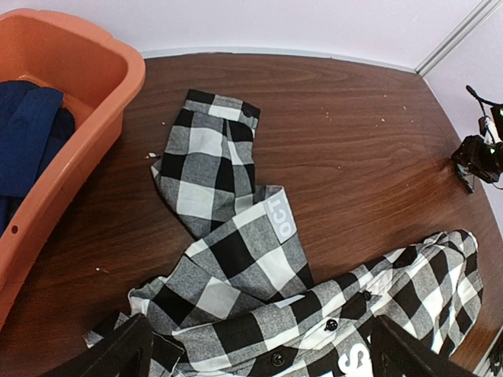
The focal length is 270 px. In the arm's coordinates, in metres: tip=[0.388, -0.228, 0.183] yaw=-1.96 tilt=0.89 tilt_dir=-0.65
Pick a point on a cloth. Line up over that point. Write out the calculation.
Cloth: at (217, 298)
Spot straight below the gripper: (214, 320)
Gap right in the picture ≈ 0.008 m
Gap up in the picture ≈ 0.020 m
Picture right, in the arm's axes = (cos(yaw), sin(yaw)) = (cos(-1.96), sin(-1.96)) = (-0.379, -0.925)
Picture up, in the arm's axes = (-sin(yaw), cos(yaw)) = (0.925, -0.379)
Move = gap right × picture right + gap up × picture up = 0.008 × (-0.379, -0.925) + 0.020 × (0.925, -0.379) = (0.015, -0.015) m
Goal = tip + move = (0.388, -0.228) + (0.015, -0.015) = (0.403, -0.243) m
Length of the move = √(0.015² + (-0.015)²) = 0.021 m
Lined up already (within 0.02 m)? 0.021 ≥ 0.02, so no
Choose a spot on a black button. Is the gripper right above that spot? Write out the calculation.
Black button: at (332, 325)
Spot straight below the gripper: (214, 320)
Gap right in the picture ≈ 0.120 m
Gap up in the picture ≈ -0.008 m
Picture right, in the arm's axes = (cos(yaw), sin(yaw)) = (cos(-1.96), sin(-1.96)) = (-0.379, -0.925)
Picture up, in the arm's axes = (-sin(yaw), cos(yaw)) = (0.925, -0.379)
Move = gap right × picture right + gap up × picture up = 0.120 × (-0.379, -0.925) + (-0.008) × (0.925, -0.379) = (-0.053, -0.108) m
Goal = tip + move = (0.388, -0.228) + (-0.053, -0.108) = (0.335, -0.336) m
Length of the move = √((-0.053)² + (-0.108)²) = 0.120 m
Lined up (within 0.02 m)? 0.120 ≥ 0.02, so no
